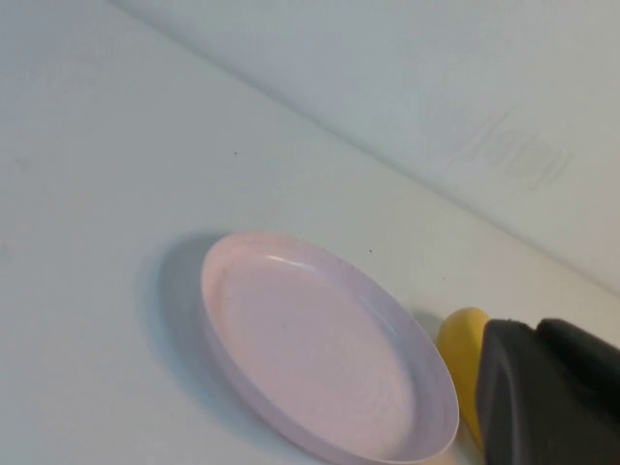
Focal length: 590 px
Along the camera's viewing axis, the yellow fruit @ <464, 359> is 16.1 inches out.
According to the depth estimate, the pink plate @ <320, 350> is 14.7 inches from the camera.
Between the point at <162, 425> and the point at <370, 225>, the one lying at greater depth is the point at <370, 225>.
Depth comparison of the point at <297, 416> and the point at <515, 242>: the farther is the point at <515, 242>.
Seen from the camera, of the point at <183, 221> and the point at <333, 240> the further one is the point at <333, 240>.
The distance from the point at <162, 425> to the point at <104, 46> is 16.8 inches.
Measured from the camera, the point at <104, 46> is 22.3 inches away.
